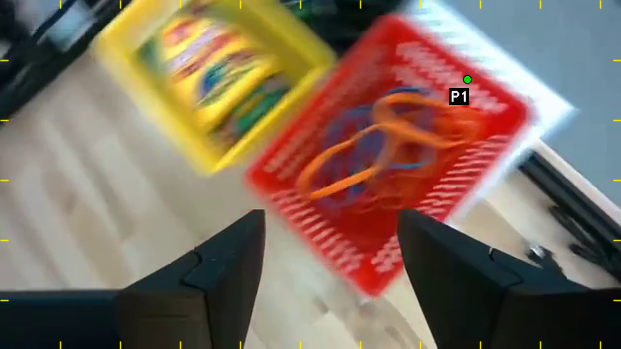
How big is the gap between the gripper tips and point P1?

about 154 millimetres

